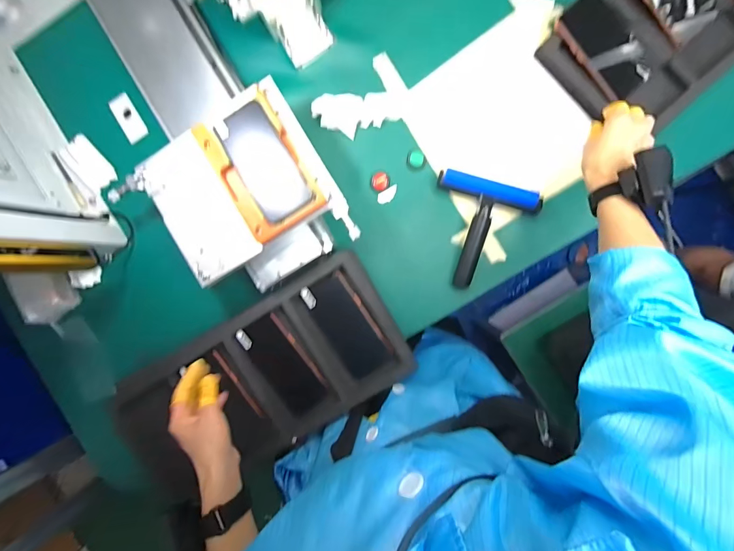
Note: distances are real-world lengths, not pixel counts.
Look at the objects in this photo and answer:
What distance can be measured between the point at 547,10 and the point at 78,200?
0.83 meters

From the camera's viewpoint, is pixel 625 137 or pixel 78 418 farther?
pixel 78 418

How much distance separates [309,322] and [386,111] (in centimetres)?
36.6

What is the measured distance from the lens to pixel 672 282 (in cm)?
34.0

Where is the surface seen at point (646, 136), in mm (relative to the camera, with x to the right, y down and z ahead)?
(355, -176, 472)

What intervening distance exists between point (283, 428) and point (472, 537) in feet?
1.47

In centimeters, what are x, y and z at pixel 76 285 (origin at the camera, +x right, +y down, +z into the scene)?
(-49.4, 1.7, 63.3)

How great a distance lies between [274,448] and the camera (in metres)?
0.59

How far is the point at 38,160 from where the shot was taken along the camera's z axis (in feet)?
1.95

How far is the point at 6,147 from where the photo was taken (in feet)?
1.81

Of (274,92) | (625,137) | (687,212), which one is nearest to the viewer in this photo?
(625,137)

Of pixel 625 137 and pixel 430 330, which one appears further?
pixel 430 330

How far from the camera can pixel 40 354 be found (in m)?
0.65

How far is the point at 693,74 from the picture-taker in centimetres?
54.2

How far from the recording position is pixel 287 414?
60.2 centimetres

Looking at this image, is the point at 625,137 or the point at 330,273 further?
the point at 330,273

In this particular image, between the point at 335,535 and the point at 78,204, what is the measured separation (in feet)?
2.20

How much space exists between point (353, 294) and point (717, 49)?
63.7 cm

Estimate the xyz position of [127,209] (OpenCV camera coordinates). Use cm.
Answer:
(-40.5, -11.2, 62.7)

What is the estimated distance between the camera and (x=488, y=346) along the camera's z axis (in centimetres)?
130.2

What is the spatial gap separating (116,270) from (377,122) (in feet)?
1.72

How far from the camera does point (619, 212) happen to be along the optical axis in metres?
0.43

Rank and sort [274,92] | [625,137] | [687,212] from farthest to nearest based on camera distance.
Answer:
1. [687,212]
2. [274,92]
3. [625,137]
